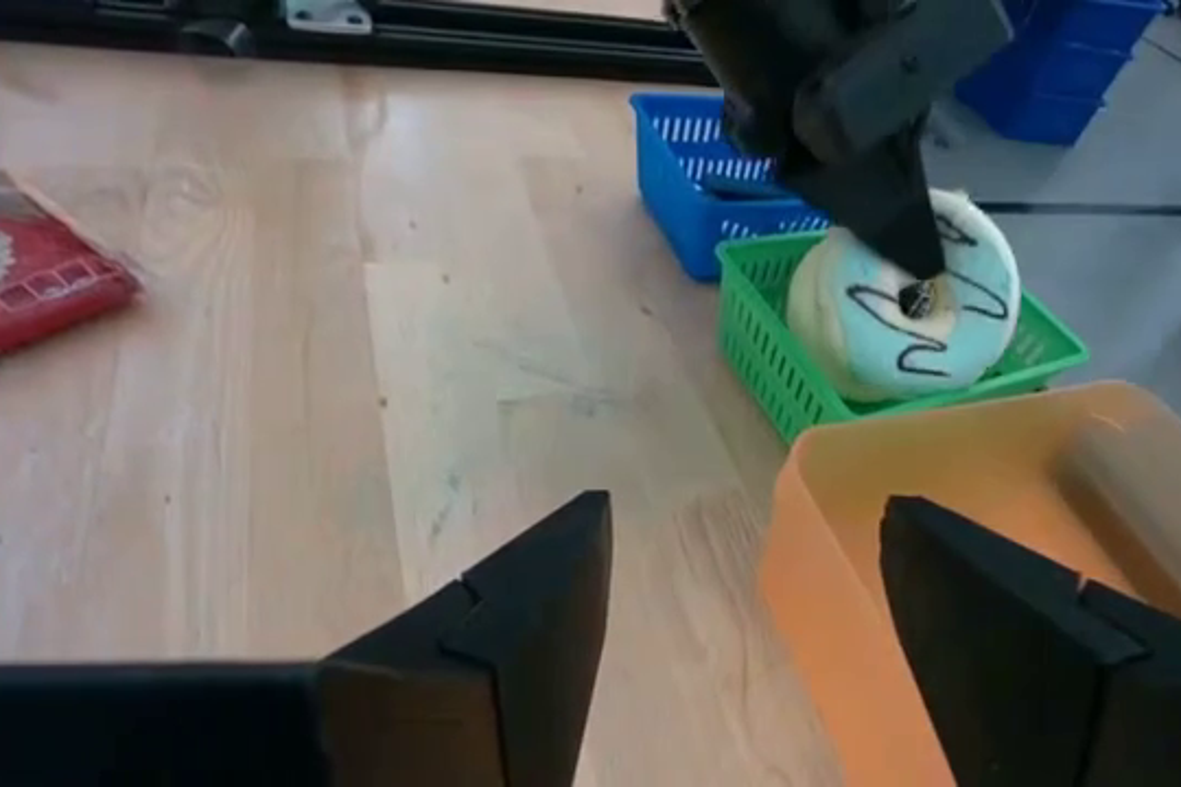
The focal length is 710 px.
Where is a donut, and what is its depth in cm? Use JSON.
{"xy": [906, 337], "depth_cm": 28.5}
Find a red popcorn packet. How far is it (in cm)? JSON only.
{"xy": [47, 283], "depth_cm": 27.2}
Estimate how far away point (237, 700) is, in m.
0.035
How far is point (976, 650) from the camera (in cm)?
7.8
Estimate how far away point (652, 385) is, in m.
0.331
